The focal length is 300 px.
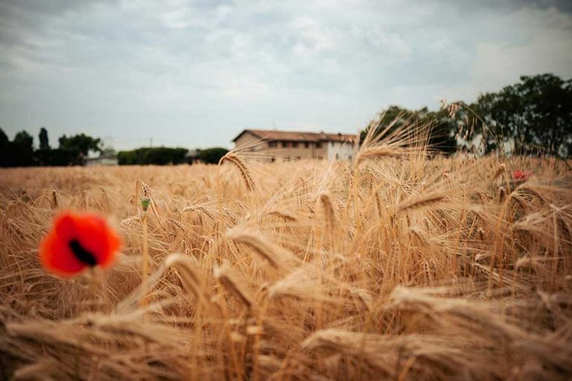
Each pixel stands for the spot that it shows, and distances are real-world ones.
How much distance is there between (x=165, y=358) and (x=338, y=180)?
1584 millimetres

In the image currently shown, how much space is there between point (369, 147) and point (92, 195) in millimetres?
2207

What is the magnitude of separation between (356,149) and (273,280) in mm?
1025

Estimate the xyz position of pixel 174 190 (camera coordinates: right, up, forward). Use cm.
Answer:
(-159, -1, 429)

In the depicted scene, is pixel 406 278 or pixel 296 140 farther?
pixel 296 140

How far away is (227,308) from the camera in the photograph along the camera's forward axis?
1223 millimetres

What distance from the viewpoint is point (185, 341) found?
0.91 metres

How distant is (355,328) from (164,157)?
37234 mm

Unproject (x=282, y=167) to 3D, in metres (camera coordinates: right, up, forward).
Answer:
(-0.06, 0.38, 5.02)

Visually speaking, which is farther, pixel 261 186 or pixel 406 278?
pixel 261 186

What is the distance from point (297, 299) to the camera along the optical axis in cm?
115

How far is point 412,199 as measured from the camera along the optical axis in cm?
124

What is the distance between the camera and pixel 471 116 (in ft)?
10.4

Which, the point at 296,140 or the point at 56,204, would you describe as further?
the point at 296,140

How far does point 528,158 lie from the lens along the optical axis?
3.74 m

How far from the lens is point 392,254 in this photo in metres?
1.58

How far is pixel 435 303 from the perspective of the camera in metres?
0.75

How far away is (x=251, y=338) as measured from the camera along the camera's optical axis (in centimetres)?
98

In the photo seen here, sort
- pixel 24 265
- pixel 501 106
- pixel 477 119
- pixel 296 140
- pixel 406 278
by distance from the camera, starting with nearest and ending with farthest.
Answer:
pixel 406 278
pixel 24 265
pixel 477 119
pixel 501 106
pixel 296 140

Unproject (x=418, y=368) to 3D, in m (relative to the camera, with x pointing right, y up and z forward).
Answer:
(0.42, -0.56, 0.94)

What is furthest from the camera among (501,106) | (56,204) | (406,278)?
(501,106)

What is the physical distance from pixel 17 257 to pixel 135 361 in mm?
1226

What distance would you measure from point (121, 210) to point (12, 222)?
97 cm
